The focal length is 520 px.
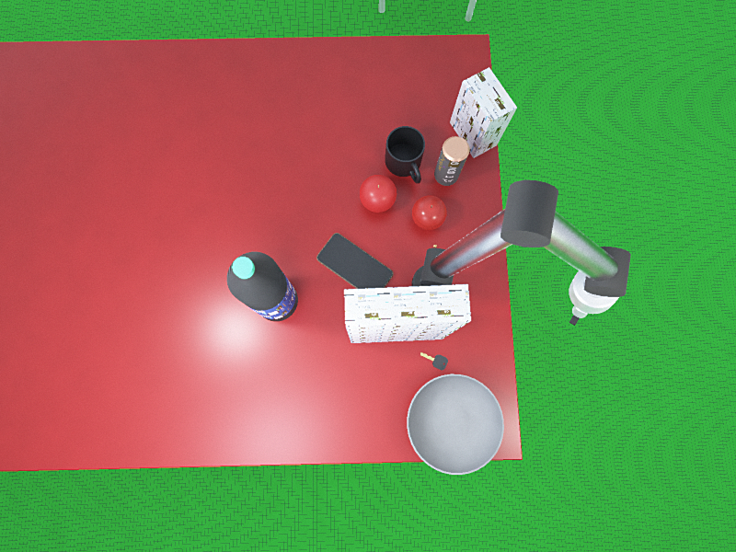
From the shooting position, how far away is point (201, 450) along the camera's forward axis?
3.373ft

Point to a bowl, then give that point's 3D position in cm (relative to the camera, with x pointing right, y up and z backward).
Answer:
[455,424], at (17.3, -29.3, -103.6)

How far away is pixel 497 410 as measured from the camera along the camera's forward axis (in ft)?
3.304

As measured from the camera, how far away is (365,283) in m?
1.090

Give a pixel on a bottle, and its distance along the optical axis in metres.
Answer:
(262,286), 0.832 metres

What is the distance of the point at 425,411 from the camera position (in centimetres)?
103.7

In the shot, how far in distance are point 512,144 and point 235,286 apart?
1664mm

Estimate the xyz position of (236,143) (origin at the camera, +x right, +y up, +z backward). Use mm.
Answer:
(-291, 293, -1164)

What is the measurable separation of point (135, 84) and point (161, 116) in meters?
0.103

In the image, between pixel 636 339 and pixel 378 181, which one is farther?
pixel 636 339

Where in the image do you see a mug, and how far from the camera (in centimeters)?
(406, 150), 115.8 centimeters

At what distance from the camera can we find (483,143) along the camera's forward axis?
43.39 inches

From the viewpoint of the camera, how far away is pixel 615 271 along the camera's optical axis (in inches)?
29.56

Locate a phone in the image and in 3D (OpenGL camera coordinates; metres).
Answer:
(353, 264), at (-0.030, 0.024, -1.099)

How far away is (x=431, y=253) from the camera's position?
94.1 centimetres

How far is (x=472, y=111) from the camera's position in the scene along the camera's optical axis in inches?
41.22

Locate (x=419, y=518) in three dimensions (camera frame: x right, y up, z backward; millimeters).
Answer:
(185, -864, -1871)

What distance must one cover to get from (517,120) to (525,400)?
1.140 meters

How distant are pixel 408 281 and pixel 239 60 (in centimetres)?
64.3

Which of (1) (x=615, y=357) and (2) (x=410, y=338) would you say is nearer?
(2) (x=410, y=338)

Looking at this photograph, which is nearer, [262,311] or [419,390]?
[262,311]
